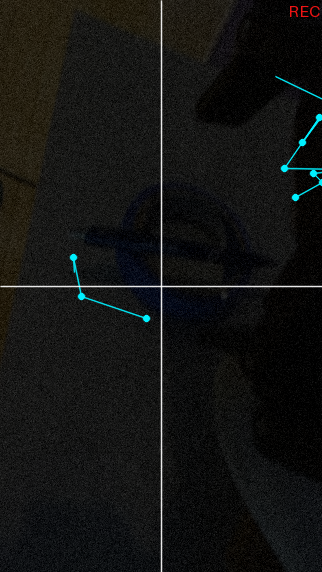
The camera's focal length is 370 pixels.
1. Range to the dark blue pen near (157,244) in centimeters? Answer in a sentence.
It's about 22.8 centimeters away.
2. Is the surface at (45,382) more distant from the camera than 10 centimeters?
yep
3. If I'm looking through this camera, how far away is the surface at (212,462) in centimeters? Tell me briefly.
22.2 centimeters from the camera.
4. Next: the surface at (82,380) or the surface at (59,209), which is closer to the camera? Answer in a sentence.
It's the surface at (82,380).
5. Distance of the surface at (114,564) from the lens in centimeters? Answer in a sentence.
Its depth is about 18.5 centimeters.
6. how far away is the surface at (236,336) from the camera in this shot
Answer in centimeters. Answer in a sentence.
The surface at (236,336) sits about 12.5 centimeters away.
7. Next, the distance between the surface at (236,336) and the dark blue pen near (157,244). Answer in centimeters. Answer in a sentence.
That's roughly 11.5 centimeters.
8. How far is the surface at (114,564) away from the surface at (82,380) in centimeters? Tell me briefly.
Somewhere around 9.4 centimeters.
